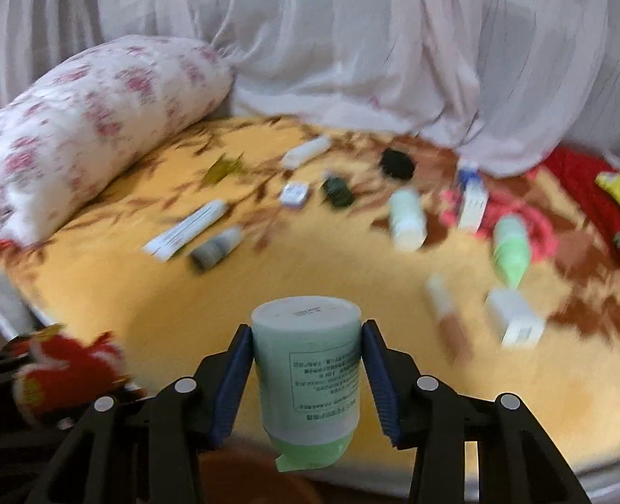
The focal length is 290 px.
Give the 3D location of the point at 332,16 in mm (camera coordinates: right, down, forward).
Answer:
(49, -517, 471)

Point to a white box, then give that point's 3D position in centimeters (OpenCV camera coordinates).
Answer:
(516, 317), at (16.0, 4.9, 17.6)

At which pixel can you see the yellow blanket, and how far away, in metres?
(306, 263), 0.264 metres

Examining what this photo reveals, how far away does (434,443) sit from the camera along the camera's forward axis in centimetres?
5.3

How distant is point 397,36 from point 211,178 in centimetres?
46.1

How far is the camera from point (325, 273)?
0.251 metres

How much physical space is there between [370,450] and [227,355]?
11.8cm

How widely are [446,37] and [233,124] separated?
0.541m

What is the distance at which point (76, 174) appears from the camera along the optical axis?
12.15 inches

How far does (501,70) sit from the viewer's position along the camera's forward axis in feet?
1.394

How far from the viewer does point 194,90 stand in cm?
54.0

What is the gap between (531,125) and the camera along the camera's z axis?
16.06 inches

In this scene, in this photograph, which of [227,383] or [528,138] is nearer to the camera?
[227,383]

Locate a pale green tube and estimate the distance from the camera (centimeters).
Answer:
[308, 366], 9.8 centimeters

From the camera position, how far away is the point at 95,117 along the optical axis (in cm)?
32.4

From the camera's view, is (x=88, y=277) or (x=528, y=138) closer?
(x=88, y=277)

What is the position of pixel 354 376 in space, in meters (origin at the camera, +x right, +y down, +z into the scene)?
(0.018, 0.050, 0.108)

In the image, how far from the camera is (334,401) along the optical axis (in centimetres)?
10.2

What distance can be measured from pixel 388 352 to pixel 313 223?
0.862 feet

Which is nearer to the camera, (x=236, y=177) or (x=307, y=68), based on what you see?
(x=236, y=177)

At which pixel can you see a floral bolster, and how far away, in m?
[91, 123], 0.319 m

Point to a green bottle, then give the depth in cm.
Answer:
[511,249], 25.8 cm
